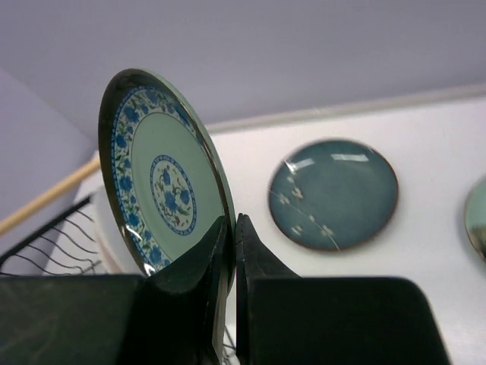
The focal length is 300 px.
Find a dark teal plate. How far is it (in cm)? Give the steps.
Location: (332, 192)
Endpoints: (268, 195), (398, 195)
Apparent span = 398 − 268 = 130 px
Real span ≈ 21.3 cm
Depth = focal length × real span ÷ apparent span = 300 × 21.3 ÷ 130 = 49.2 cm
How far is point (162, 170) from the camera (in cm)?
19.0
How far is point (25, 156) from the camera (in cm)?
67.7
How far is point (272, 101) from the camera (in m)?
0.618
